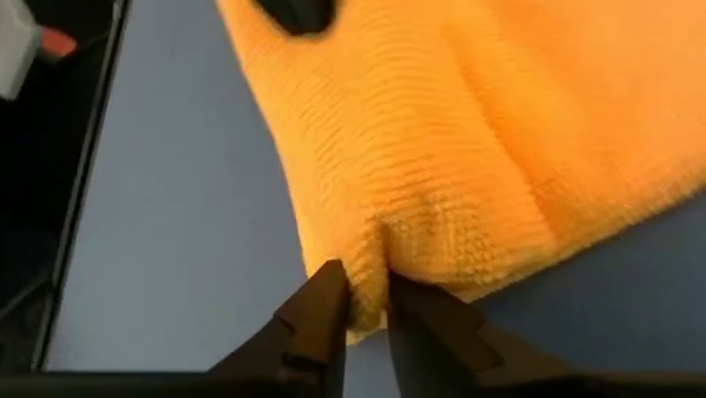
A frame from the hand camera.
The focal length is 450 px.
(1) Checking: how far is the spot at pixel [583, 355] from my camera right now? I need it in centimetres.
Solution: Roughly 9.7 cm
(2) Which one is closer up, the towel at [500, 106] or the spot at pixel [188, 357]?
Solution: The towel at [500, 106]
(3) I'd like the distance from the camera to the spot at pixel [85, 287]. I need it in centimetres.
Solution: Roughly 21.2 cm
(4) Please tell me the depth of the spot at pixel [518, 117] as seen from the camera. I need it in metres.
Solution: Roughly 0.109 m
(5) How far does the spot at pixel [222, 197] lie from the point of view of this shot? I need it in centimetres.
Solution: Roughly 17.2 cm
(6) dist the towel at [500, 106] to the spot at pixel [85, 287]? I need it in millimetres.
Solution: Roughly 208 mm
